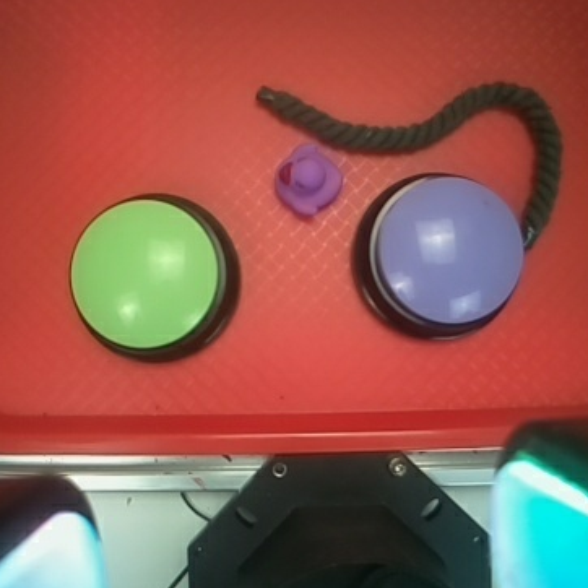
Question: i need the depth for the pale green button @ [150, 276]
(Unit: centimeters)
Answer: 25.2 cm

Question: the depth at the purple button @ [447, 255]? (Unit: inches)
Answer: 9.9 in

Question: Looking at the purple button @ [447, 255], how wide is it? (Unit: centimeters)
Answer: 7.4 cm

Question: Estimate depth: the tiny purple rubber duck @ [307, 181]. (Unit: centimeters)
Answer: 26.3 cm

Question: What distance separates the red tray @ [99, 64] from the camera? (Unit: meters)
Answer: 0.290 m

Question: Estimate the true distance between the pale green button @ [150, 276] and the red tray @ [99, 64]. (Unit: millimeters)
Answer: 133 mm

